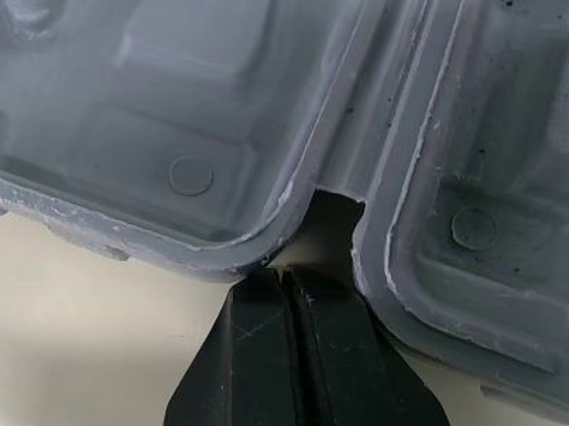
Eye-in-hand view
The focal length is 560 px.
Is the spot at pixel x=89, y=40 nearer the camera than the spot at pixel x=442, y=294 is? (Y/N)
N.
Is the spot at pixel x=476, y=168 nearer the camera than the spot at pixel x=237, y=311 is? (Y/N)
N.
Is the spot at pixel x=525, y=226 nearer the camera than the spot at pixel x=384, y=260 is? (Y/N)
N.
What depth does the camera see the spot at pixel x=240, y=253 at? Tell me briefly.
8 centimeters or so.
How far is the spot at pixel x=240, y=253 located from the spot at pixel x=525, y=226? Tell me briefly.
Around 5 centimeters.
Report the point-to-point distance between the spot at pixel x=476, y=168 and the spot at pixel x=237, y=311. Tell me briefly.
About 5 centimeters apart.
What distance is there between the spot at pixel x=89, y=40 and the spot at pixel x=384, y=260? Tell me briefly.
7 centimeters or so.
